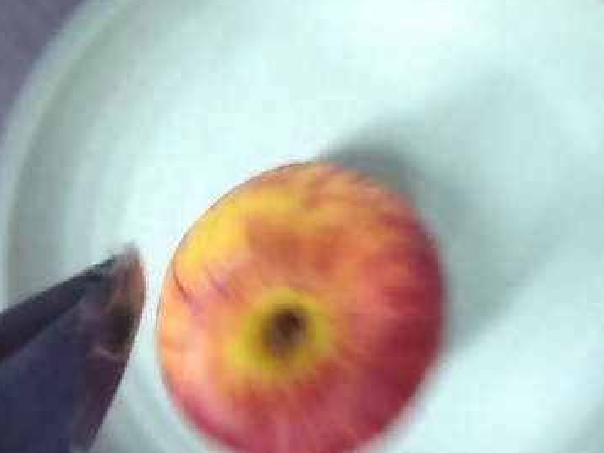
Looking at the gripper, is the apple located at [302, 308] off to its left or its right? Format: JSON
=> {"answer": "left"}
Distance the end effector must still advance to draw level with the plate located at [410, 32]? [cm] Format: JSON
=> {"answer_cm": 10.2}
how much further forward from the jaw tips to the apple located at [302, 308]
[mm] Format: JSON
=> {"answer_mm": 15}
